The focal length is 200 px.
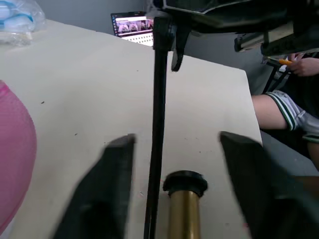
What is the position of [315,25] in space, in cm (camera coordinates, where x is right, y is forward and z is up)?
(7.3, 9.1, 4.4)

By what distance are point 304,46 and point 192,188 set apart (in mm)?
129

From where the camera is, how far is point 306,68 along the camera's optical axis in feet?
2.667

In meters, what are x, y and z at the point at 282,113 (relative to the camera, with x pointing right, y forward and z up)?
(0.513, 0.807, 0.025)

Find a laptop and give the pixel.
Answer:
[132, 24]

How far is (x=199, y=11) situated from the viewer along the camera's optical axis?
7.6cm

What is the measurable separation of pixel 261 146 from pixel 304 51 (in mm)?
61

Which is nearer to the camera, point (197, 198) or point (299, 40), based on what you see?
point (299, 40)

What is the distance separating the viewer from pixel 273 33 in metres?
0.105

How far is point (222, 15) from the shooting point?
0.264 feet

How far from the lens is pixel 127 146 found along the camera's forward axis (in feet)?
0.254

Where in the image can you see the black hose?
(158, 114)

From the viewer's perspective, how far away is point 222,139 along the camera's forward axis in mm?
100

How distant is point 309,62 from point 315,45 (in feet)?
3.055

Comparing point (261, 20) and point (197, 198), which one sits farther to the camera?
point (197, 198)

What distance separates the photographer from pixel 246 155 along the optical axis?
0.073 meters

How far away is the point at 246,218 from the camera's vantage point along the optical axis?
7.4 centimetres
